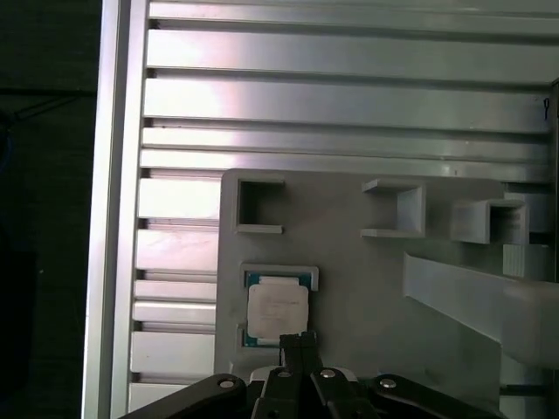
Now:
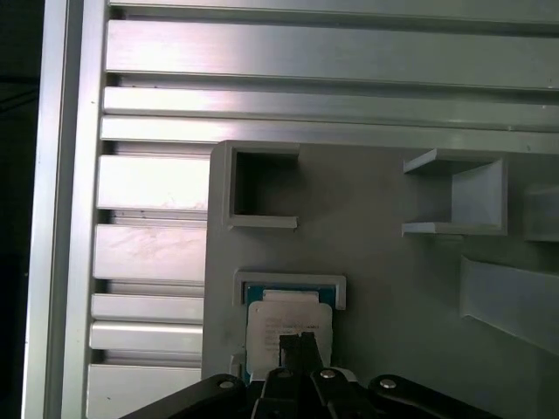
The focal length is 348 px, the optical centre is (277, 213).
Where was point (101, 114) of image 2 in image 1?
[140, 148]
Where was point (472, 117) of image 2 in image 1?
[414, 149]
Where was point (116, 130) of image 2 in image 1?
[151, 160]
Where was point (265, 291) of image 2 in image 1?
[260, 278]
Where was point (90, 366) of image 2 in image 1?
[133, 333]
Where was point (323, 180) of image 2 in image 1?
[303, 197]
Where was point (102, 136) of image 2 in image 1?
[141, 164]
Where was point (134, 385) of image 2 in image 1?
[166, 347]
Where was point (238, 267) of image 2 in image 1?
[242, 260]
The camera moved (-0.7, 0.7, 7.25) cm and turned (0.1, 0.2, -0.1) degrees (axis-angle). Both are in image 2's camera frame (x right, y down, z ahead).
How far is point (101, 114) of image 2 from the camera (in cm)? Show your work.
Same point in image 1: (140, 148)
Lens distortion: small
Corrected for the turn = (140, 148) rotated by (-0.1, -0.2, 0.1) degrees = (139, 148)
Shift in x = 139 - 101 = 38 px
Pixels from centre = 139 - 277 = -138 px
Depth = (focal length * move right - pixels from centre * move ahead) / shift = (348 * (-0.7) - (-138) * 7.25) / 38 = (-243.6 - (-1000.5)) / 38 = 756.9 / 38 = 19.9 cm
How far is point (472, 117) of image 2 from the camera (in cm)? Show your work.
Same point in image 1: (414, 149)
Lens distortion: small
Corrected for the turn = (414, 149) rotated by (-0.1, -0.2, 0.1) degrees = (413, 150)
Shift in x = 413 - 472 = -59 px
Pixels from centre = 413 - 277 = 136 px
Depth = (focal length * move right - pixels from centre * move ahead) / shift = (348 * (-0.7) - 136 * 7.25) / (-59) = (-243.6 - 986) / (-59) = -1229.6 / (-59) = 20.8 cm
